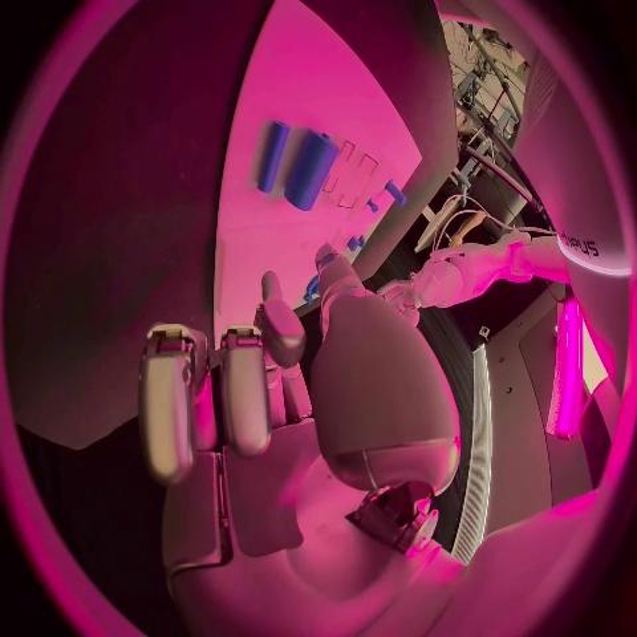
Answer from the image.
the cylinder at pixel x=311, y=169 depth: 13.8 cm
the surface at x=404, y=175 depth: 30.0 cm
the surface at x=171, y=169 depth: 8.5 cm
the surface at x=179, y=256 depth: 13.7 cm
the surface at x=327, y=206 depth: 23.5 cm
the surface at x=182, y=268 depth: 14.9 cm
